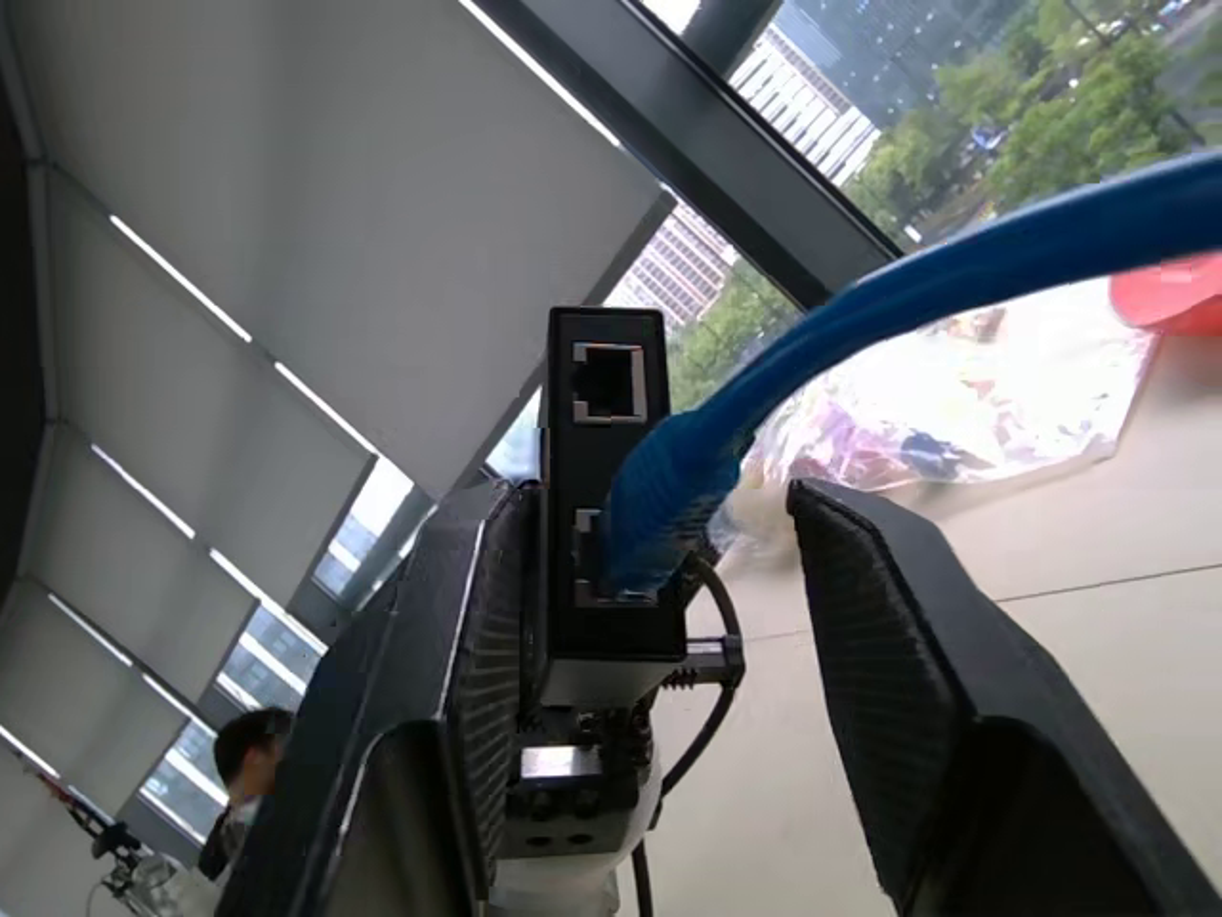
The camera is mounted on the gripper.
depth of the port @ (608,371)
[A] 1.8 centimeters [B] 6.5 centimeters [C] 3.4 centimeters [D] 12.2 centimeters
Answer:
[D] 12.2 centimeters
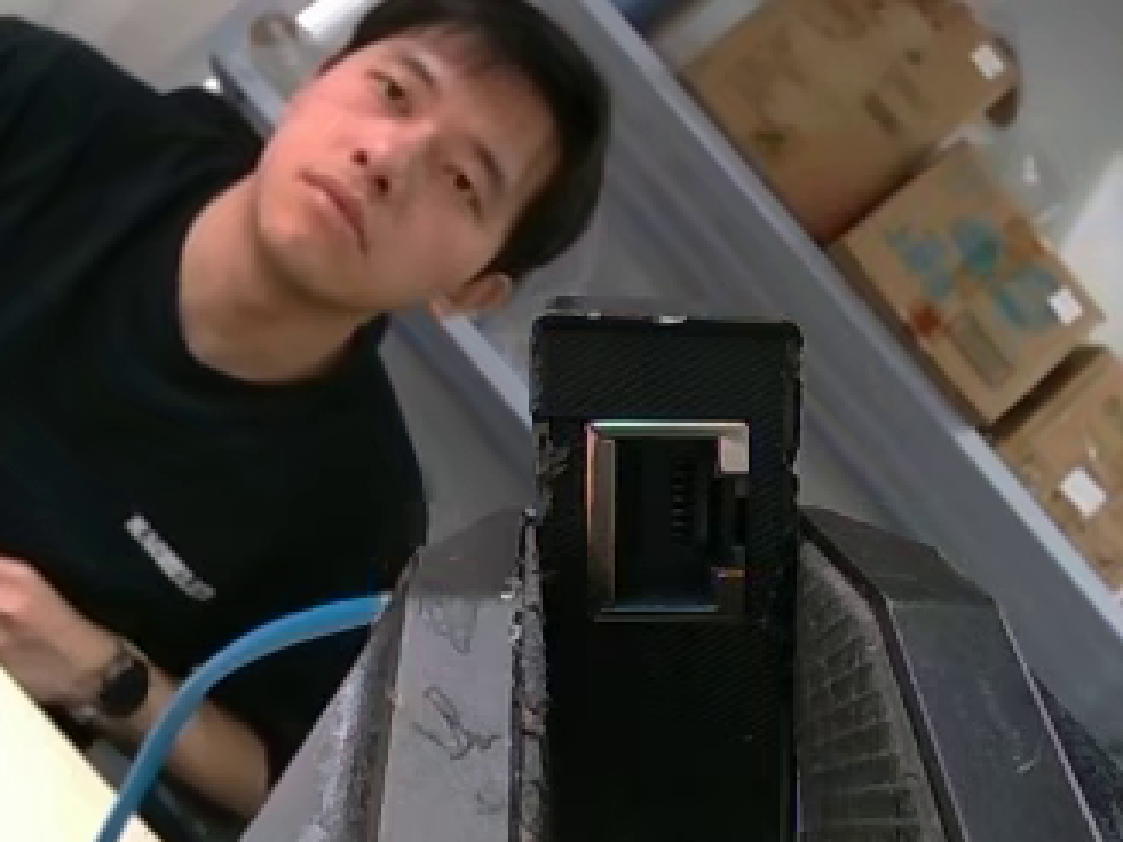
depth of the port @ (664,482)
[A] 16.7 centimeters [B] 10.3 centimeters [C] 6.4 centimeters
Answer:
[B] 10.3 centimeters
